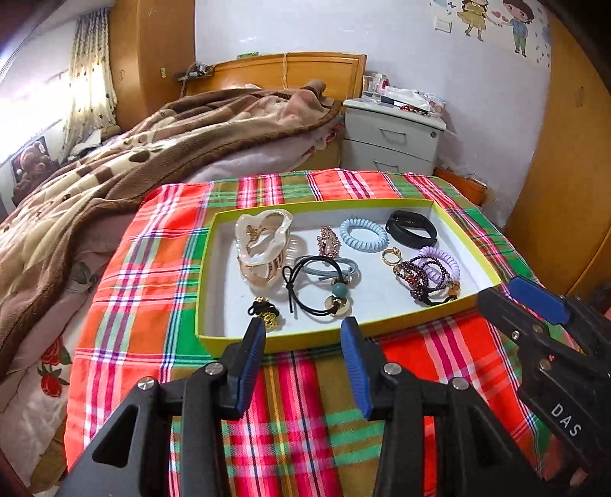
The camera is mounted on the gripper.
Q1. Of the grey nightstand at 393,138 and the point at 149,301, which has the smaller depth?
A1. point at 149,301

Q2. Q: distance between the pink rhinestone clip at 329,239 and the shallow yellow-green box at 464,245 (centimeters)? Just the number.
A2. 16.3

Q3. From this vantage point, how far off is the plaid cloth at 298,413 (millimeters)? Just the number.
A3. 136

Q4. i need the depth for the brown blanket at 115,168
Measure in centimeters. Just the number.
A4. 54.2

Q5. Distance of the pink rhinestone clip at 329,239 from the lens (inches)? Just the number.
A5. 9.8

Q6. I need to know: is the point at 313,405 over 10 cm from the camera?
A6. yes

